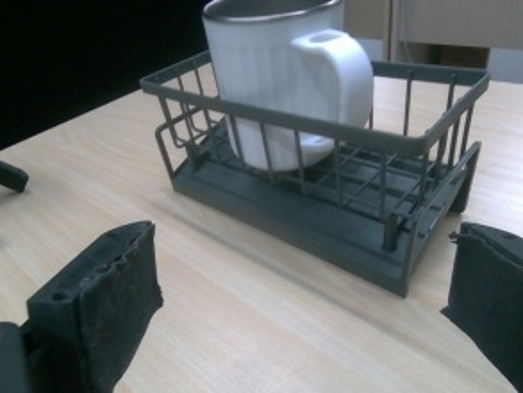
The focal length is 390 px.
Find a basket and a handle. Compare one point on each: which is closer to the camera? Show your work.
Basket: pixel (395, 183), depth ≈ 26.3 cm
Handle: pixel (329, 43), depth ≈ 19.6 cm
Depths: 19.6 < 26.3
Closer: handle
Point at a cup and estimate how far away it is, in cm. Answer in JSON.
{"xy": [291, 66], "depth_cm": 21.8}
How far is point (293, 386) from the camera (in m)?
0.199
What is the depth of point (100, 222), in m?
0.341
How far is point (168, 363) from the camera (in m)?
0.220
